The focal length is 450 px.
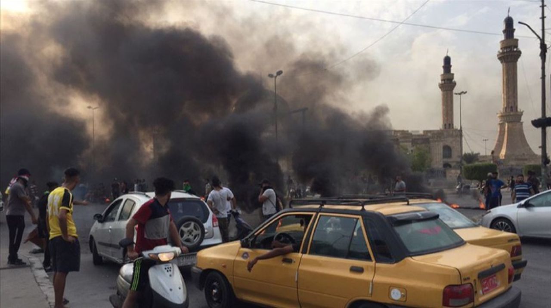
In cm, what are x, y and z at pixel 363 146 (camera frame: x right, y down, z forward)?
(478, -41, 2452)

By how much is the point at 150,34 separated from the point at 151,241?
71.1 feet

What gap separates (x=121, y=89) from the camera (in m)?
24.3

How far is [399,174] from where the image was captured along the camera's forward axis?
24359 mm

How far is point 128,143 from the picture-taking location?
25.4 metres

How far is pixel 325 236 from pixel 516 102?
81.8m

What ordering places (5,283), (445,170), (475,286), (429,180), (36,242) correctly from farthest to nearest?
(445,170) > (429,180) > (36,242) > (5,283) > (475,286)

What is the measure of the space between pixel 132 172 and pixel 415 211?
24458mm

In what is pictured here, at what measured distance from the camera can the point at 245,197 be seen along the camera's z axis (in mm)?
20719

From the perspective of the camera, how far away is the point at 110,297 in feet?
14.8

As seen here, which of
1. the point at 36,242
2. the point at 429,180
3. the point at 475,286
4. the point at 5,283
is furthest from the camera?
the point at 429,180

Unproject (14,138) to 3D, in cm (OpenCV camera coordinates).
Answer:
(-1419, -85, 2444)

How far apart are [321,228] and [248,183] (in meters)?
18.3

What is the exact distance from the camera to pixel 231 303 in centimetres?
496

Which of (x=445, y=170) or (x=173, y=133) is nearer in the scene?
(x=173, y=133)

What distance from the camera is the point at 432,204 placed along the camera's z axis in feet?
20.7

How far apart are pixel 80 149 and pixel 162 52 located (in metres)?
7.98

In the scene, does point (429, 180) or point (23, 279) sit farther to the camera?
point (429, 180)

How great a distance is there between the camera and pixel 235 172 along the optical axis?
2303cm

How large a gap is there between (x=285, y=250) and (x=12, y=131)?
24.5 m

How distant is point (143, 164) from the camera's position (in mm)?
26094

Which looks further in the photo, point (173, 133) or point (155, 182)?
point (173, 133)

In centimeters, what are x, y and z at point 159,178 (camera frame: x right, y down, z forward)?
(-105, 22, 406)
